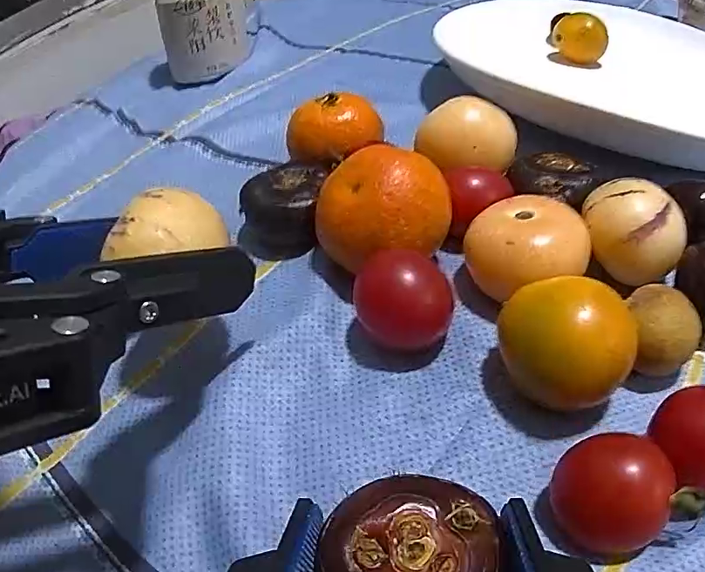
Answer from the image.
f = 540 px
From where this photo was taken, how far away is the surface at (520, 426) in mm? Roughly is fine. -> 141 mm
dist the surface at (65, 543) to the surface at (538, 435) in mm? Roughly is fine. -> 140 mm
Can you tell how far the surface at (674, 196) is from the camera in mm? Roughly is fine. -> 179 mm
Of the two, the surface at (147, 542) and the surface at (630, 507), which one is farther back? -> the surface at (147, 542)
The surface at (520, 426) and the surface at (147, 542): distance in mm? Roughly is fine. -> 109 mm
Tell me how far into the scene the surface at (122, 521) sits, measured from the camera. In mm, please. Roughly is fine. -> 131 mm
